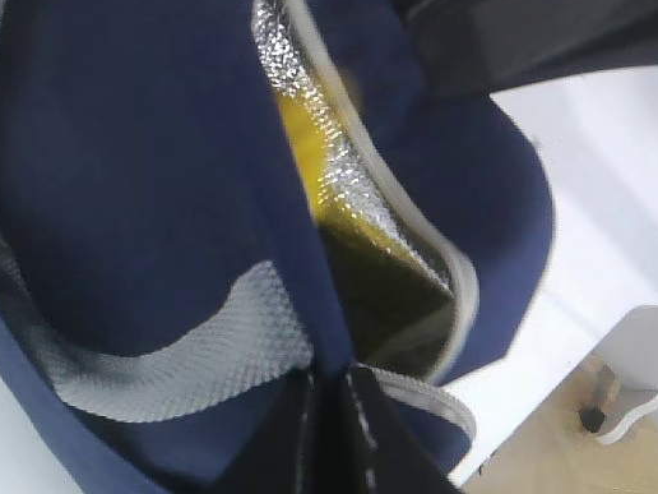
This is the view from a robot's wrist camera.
Input: What distance separates point <566, 152> from the camera?
A: 51 cm B: 26 cm
Output: A
Input: What's the distance from my viewpoint to point <550, 340>?
A: 154 cm B: 46 cm C: 84 cm
Output: B
Input: Camera distance of point <596, 271>?
A: 49 cm B: 82 cm
Output: A
Input: Which is closer to where the photo was taken from, point <54, 465> or point <538, 457>?
A: point <538, 457> B: point <54, 465>
Output: B
